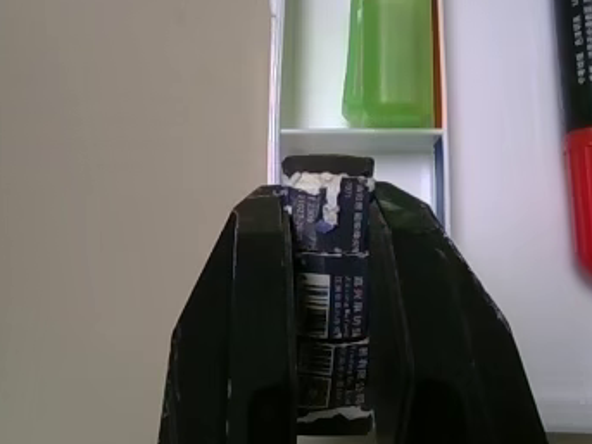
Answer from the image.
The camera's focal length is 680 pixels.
the surface at x=313, y=372 depth value (m) = 0.112
farther from camera (the surface at x=340, y=389 vs the surface at x=30, y=227) = surface at x=30, y=227
depth to the surface at x=123, y=325 (m) = 0.159
the surface at x=387, y=303 distance from lens (m) = 0.093
the surface at x=390, y=303 or the surface at x=558, y=102 farther away = surface at x=558, y=102
